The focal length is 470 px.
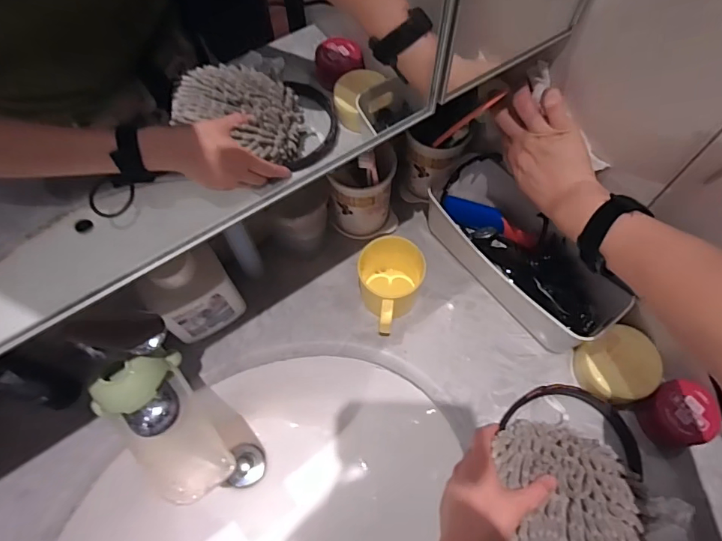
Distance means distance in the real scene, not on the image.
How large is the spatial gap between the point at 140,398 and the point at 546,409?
42.2 centimetres

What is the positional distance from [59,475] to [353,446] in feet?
1.087

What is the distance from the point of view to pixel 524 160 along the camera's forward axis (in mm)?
457

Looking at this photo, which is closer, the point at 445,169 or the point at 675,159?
the point at 675,159

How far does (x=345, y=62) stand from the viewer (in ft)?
2.333

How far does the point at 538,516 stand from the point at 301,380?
1.169 feet

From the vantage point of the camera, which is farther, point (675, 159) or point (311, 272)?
point (311, 272)

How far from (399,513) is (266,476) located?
0.640ft

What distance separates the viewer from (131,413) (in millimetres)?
434

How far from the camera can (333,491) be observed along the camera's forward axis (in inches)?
24.80

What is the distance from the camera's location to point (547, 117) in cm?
43.0

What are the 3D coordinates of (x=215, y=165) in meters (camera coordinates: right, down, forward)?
(-0.178, -0.130, 0.598)

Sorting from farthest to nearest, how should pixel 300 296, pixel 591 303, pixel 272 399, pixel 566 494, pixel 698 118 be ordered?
pixel 272 399
pixel 300 296
pixel 591 303
pixel 566 494
pixel 698 118

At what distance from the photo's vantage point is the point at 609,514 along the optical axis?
42.0 centimetres

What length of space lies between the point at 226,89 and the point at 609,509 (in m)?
0.664

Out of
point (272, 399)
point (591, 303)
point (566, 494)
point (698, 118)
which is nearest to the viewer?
point (698, 118)

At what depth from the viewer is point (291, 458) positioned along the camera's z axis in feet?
2.158

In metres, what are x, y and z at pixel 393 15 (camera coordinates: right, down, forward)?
(0.035, -0.261, 0.477)

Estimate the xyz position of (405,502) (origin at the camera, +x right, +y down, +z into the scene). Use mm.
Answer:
(57, 288, 578)

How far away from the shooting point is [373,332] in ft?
1.899

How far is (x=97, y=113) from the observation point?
65.4cm

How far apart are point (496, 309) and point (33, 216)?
62.9 centimetres

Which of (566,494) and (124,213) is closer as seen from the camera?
(566,494)
